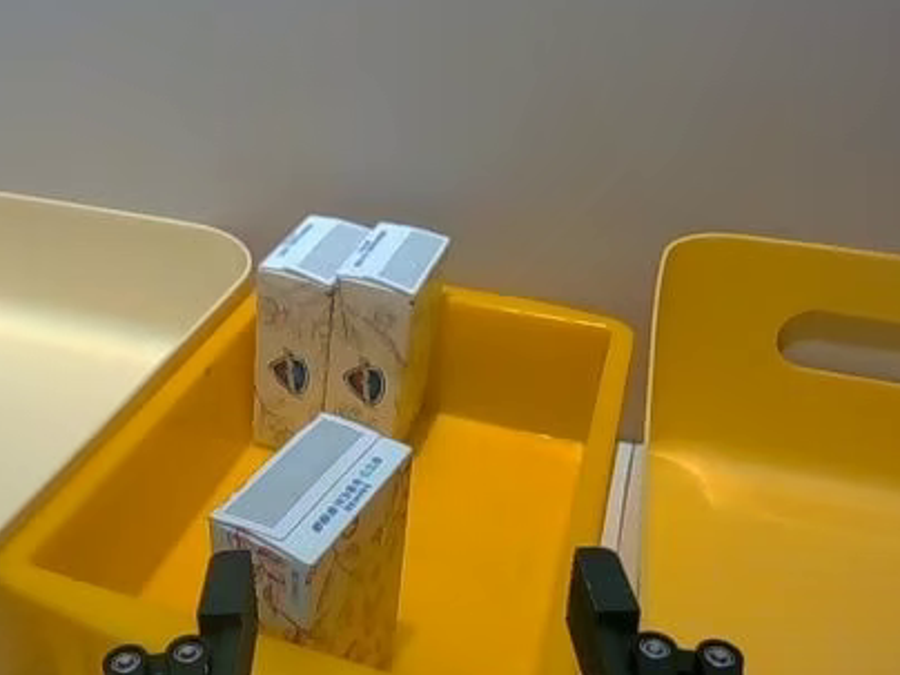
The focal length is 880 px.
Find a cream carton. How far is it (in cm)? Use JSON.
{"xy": [319, 515], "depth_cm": 24.6}
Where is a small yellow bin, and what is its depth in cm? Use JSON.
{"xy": [513, 442], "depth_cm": 44.3}
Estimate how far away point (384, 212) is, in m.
0.434
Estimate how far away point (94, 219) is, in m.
0.483
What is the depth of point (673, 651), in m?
0.147
